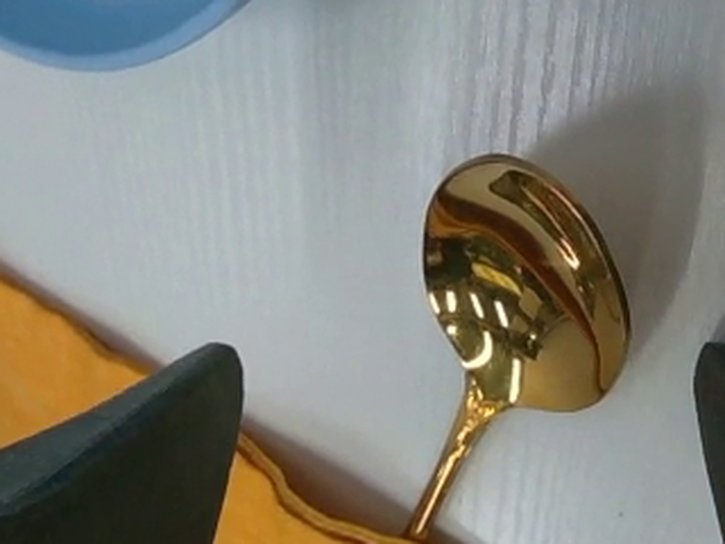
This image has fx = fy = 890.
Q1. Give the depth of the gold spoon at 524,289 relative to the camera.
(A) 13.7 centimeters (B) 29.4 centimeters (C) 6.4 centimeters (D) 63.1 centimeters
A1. A

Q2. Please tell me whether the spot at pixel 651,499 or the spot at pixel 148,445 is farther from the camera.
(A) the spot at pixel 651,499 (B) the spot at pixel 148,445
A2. A

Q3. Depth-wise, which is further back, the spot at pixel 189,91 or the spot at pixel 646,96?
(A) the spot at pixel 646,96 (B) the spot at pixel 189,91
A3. B

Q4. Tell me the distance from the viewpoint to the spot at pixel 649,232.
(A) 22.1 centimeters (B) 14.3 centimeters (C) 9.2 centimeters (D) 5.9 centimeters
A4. B

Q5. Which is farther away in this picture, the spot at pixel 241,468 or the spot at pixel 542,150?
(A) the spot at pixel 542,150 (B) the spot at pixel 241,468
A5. B

